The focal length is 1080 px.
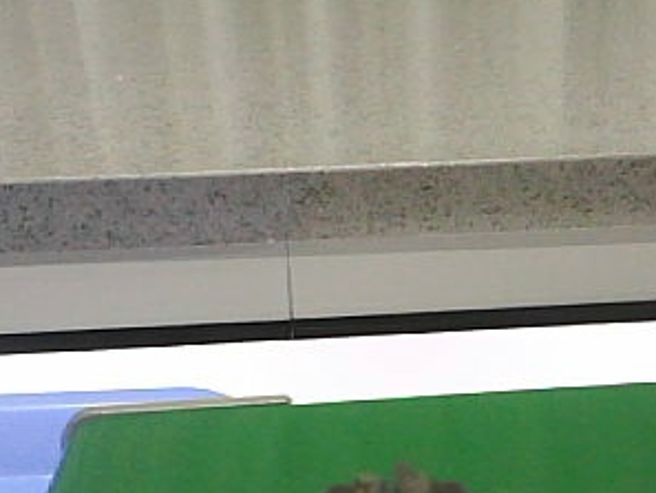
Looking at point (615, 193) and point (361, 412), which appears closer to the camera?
point (361, 412)

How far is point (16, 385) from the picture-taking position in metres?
0.55

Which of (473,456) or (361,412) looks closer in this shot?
(473,456)

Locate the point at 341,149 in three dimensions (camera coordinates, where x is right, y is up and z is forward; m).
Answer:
(0.007, 0.051, 0.571)

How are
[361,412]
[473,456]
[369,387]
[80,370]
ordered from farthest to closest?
[80,370] → [369,387] → [361,412] → [473,456]

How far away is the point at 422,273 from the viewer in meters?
0.57

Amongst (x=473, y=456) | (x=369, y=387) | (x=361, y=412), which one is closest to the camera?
(x=473, y=456)

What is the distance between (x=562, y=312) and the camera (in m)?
0.58

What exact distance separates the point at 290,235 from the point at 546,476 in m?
0.26

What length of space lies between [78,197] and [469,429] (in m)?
0.27

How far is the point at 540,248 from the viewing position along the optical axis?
1.862 ft

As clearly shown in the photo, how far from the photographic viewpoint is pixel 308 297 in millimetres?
582

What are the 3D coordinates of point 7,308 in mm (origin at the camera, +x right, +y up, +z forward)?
(-169, -33, 583)

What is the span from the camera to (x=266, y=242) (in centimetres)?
56.1

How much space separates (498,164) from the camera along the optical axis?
54.2 cm

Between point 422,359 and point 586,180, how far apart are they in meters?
0.12

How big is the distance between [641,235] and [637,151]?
0.05 meters

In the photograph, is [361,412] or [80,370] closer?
[361,412]

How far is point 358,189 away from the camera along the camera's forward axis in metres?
0.55

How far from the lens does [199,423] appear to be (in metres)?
0.37

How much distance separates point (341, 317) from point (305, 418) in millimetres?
217

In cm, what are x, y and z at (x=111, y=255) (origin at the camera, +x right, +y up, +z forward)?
(-11.2, -0.5, 56.8)

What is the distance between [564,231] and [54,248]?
0.26 m
